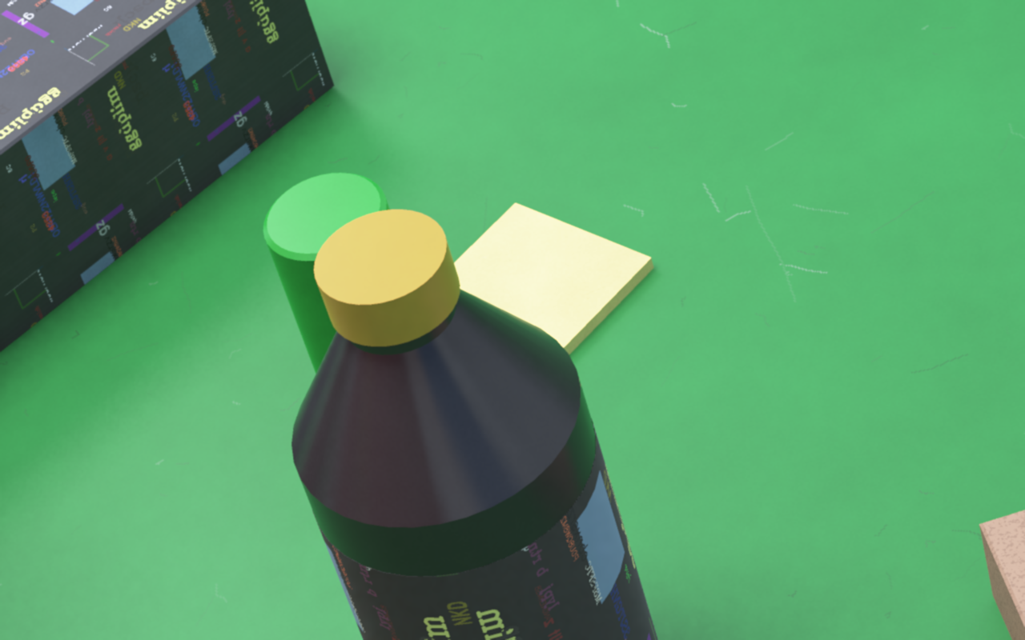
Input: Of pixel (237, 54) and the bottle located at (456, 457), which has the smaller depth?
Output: Closer: the bottle located at (456, 457)
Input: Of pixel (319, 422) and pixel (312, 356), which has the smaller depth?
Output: Closer: pixel (319, 422)
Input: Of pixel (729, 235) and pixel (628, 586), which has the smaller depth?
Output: Closer: pixel (628, 586)
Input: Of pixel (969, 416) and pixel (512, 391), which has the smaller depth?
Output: Closer: pixel (512, 391)
